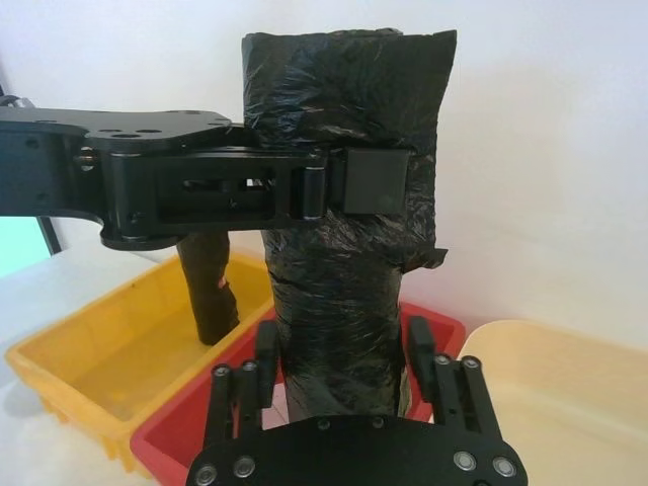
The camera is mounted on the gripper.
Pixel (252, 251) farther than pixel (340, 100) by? about 0.409 m
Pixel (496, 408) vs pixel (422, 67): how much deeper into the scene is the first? about 0.255 m
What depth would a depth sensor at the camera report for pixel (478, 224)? about 0.351 m
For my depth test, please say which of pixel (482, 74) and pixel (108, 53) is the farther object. pixel (108, 53)
